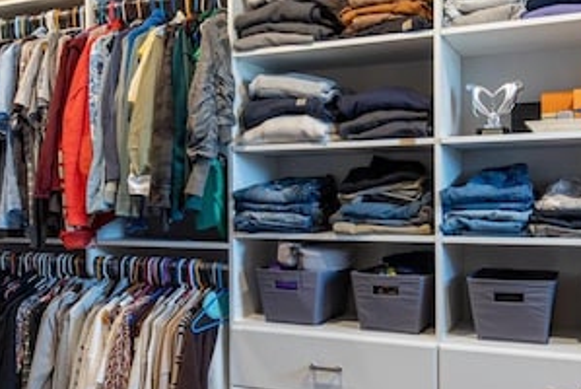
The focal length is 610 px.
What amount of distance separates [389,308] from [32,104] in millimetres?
1515

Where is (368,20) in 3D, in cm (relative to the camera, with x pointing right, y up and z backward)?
(26, 56, -198)

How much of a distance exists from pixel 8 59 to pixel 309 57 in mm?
1171

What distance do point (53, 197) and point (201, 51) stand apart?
788mm

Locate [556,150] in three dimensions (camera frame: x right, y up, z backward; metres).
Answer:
(0.91, 0.15, -2.04)

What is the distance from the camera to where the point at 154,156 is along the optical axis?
208 centimetres

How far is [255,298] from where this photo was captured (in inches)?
89.8

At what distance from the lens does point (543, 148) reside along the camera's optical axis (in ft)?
6.74

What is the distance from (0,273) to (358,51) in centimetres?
182

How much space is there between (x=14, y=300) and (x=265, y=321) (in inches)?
40.1

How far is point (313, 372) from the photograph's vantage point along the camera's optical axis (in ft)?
6.63

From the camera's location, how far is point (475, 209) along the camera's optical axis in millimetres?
1837

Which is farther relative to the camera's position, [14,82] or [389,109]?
[14,82]

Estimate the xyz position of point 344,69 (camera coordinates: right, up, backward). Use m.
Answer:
(0.22, 0.48, -2.37)

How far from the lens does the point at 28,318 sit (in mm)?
2355

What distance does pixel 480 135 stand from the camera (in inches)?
73.8

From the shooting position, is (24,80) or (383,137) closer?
(383,137)

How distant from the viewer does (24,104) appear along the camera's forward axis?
7.66ft

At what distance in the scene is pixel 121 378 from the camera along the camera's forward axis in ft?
6.96

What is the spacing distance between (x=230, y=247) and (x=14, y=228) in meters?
0.87
